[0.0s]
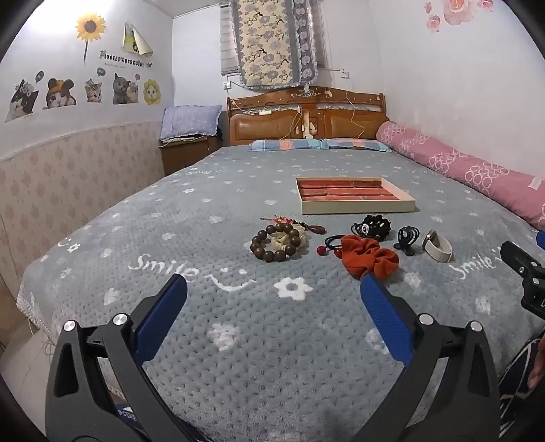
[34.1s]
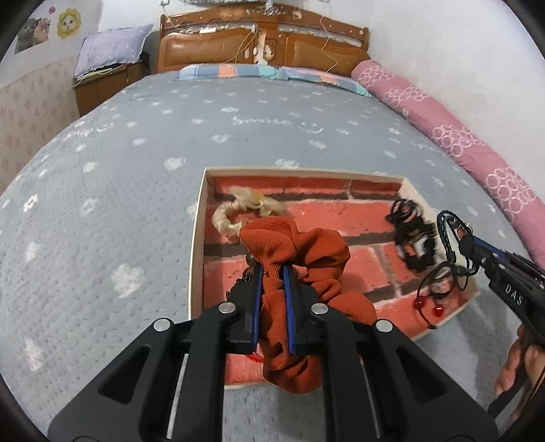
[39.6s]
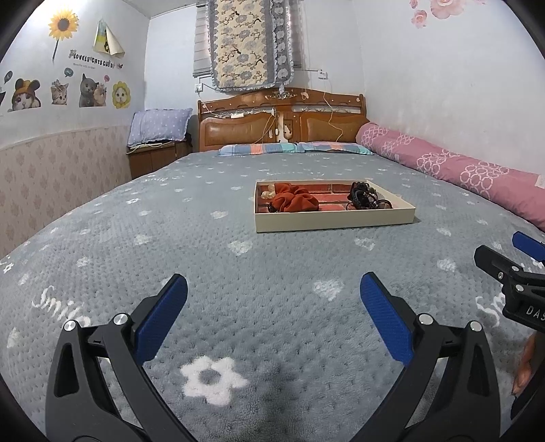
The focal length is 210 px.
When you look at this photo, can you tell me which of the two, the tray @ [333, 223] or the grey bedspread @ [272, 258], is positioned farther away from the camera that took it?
tray
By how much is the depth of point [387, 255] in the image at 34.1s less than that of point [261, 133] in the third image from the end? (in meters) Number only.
1.85
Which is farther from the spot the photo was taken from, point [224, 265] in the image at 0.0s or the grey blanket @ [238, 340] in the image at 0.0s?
point [224, 265] in the image at 0.0s
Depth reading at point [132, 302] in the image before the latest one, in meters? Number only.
0.16
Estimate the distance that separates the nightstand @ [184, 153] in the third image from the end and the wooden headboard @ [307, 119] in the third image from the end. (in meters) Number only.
1.34
